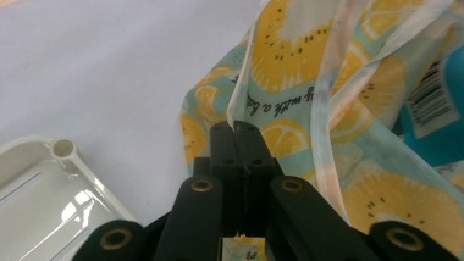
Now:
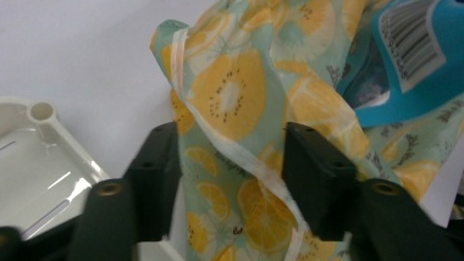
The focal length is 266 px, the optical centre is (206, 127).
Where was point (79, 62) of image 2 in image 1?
[98, 91]
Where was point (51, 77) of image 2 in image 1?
[72, 107]
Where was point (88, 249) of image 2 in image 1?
on the gripper
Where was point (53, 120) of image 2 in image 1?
[73, 156]
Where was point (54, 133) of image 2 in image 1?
[75, 167]
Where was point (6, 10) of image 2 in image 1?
[30, 45]
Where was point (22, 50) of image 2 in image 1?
[45, 83]
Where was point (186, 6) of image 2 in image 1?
[199, 26]
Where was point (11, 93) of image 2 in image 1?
[36, 125]
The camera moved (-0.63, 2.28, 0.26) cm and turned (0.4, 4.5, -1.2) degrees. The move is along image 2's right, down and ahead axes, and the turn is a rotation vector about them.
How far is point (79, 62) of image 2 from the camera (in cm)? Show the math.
Match in image 1: (98, 91)
Lens distortion: small
Corrected for the turn = (98, 91) rotated by (-0.4, -4.5, 1.2) degrees = (74, 89)
Disparity in y = 89 − 62 = 27 px
Pixels from centre = 89 − 127 = -38 px
Depth = (focal length × move down − pixels from centre × move ahead) ÷ disparity = (266 × 2.28 − (-38) × 0.26) ÷ 27 = (606.48 − (-9.88)) ÷ 27 = 616.36 ÷ 27 = 22.8 cm
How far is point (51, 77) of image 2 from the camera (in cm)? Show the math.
Match in image 1: (72, 107)
Lens distortion: small
Corrected for the turn = (72, 107) rotated by (-0.4, -4.5, 1.2) degrees = (45, 105)
Disparity in y = 105 − 77 = 28 px
Pixels from centre = 105 − 127 = -22 px
Depth = (focal length × move down − pixels from centre × move ahead) ÷ disparity = (266 × 2.28 − (-22) × 0.26) ÷ 28 = (606.48 − (-5.72)) ÷ 28 = 612.2 ÷ 28 = 21.9 cm
